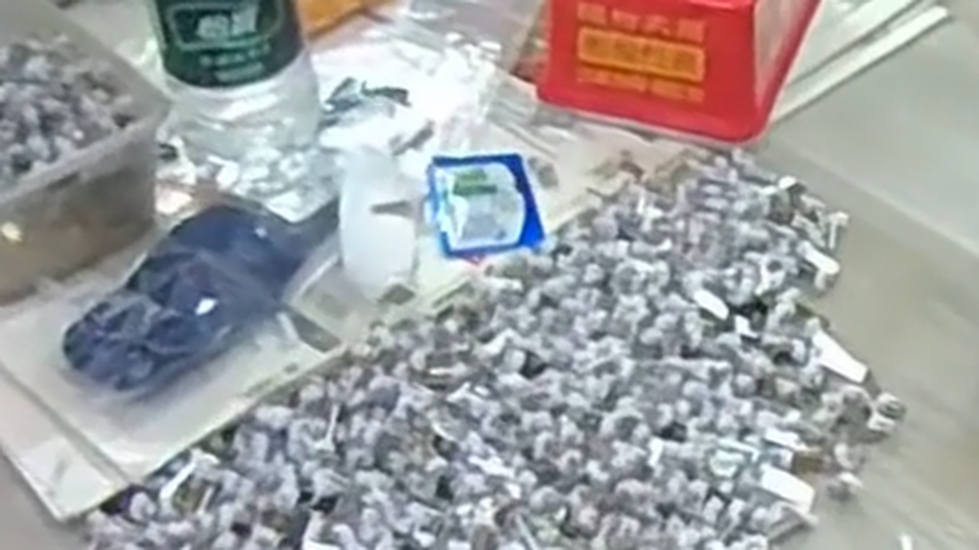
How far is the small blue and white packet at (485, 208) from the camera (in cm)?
65.5
